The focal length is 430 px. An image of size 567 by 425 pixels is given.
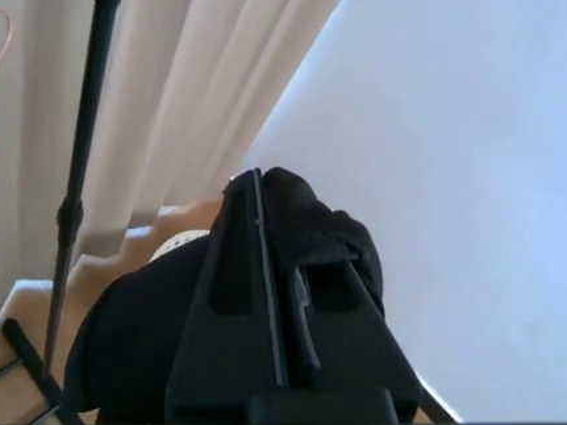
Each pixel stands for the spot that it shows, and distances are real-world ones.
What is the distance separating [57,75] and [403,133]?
3.151 feet

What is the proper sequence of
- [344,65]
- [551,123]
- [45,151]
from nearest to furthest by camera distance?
[45,151] < [551,123] < [344,65]

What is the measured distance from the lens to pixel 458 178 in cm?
127.6

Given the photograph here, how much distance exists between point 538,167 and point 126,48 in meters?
1.024

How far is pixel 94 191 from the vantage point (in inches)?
44.25

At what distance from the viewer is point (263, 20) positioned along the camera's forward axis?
106.4 cm

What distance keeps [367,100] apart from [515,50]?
39.4 centimetres

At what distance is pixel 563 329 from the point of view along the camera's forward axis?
4.189ft

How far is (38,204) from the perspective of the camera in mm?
979

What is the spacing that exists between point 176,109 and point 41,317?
0.751 metres

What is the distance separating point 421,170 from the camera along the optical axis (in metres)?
1.327

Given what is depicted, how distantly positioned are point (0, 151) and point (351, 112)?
99.9 cm

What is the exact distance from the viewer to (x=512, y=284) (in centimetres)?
130.5

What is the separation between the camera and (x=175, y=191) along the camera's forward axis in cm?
152.0

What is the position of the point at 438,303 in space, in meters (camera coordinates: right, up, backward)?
(0.500, -0.297, -1.468)

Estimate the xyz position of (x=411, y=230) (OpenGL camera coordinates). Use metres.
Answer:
(0.401, -0.059, -1.424)

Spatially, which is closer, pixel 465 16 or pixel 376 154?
pixel 465 16

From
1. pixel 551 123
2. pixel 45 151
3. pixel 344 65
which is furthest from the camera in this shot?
pixel 344 65

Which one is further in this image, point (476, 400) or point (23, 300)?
point (476, 400)

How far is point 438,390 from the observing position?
1620 mm

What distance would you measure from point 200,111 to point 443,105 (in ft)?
2.192

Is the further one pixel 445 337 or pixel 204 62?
pixel 445 337

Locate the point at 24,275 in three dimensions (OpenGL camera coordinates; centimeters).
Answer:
(-76.6, -18.8, -118.9)
